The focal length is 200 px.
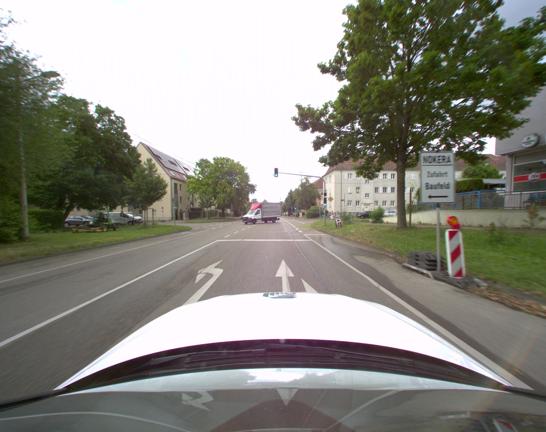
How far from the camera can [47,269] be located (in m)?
6.10

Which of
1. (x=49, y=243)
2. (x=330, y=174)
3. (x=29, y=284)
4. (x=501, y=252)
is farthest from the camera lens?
(x=330, y=174)

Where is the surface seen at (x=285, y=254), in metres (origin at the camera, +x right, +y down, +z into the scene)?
(0.32, 1.51, 7.85)

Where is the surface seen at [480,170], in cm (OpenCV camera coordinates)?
(2015, -434, 2024)

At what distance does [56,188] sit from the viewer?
17.5 metres

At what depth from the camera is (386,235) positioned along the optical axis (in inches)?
393

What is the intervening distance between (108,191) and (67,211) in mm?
5693

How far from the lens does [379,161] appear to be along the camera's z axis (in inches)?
466

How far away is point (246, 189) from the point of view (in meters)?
49.3

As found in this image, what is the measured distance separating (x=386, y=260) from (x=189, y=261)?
653 cm

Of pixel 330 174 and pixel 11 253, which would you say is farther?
pixel 330 174

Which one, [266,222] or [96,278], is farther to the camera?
[266,222]

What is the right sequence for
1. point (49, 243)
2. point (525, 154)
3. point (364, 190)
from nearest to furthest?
point (49, 243), point (525, 154), point (364, 190)

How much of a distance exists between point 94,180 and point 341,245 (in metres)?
22.6

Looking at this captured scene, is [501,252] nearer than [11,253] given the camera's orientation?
Yes

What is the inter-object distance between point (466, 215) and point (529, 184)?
5121mm

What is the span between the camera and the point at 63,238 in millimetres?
11262

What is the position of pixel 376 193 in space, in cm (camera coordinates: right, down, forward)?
(2145, -453, 4402)

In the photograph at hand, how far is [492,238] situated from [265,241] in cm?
907

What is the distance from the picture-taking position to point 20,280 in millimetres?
5109

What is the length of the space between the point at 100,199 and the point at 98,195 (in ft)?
9.58

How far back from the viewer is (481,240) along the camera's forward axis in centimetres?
635

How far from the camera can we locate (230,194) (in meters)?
45.0
